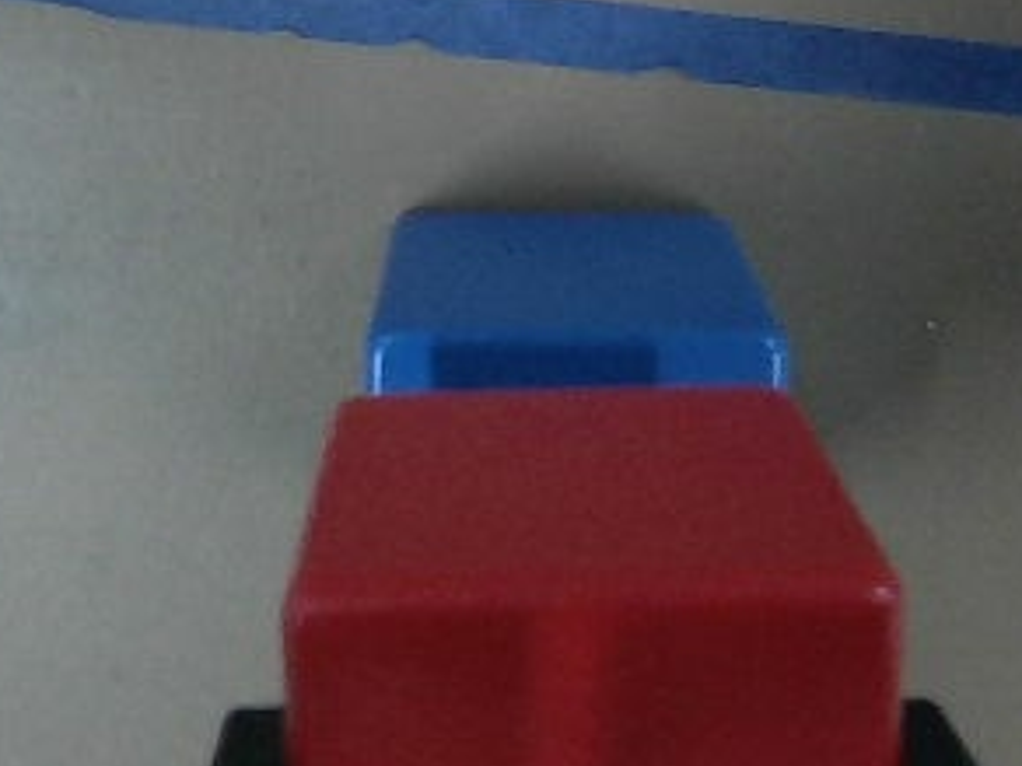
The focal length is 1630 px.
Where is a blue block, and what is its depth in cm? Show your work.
Pixel: (495, 295)
Opposite edges: (379, 300), (764, 300)
Size in the image = 764 - 379 = 385 px
True size ≈ 4.6 cm
Distance = focal length × true size / size in the image = 1630 × 4.6 / 385 = 19.5 cm
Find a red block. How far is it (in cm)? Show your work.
Pixel: (596, 624)
Opposite edges: (288, 717), (897, 717)
Size in the image = 897 - 288 = 609 px
True size ≈ 5.0 cm
Distance = focal length × true size / size in the image = 1630 × 5.0 / 609 = 13.4 cm
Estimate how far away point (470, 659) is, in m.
0.13
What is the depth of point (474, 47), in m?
0.23
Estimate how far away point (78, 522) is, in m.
0.25
